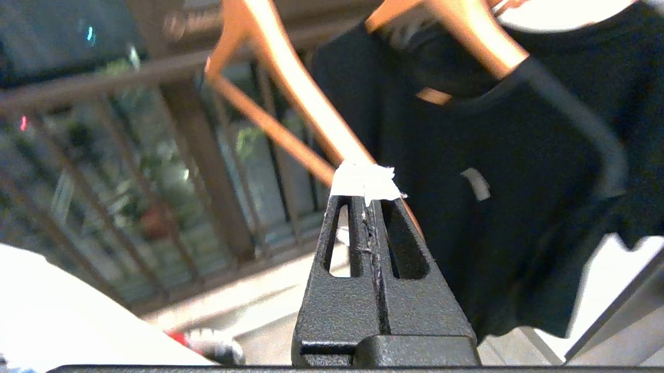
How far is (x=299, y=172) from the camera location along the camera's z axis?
115.2 cm

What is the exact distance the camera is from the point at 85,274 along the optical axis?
1.08 metres

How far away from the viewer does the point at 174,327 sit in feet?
3.98
